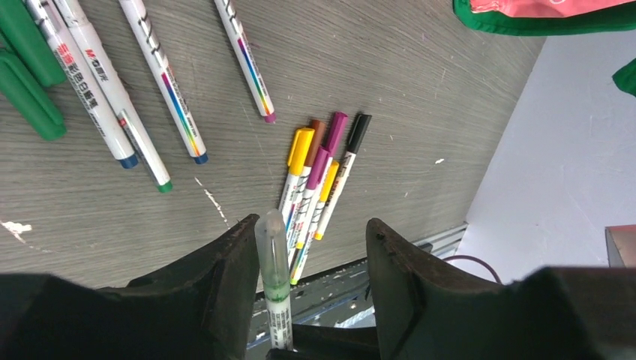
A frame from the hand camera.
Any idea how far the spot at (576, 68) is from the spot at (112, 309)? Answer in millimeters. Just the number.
826

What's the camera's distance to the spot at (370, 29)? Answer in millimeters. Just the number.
286

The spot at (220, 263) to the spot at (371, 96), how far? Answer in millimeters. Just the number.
275

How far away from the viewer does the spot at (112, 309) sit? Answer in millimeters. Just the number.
44

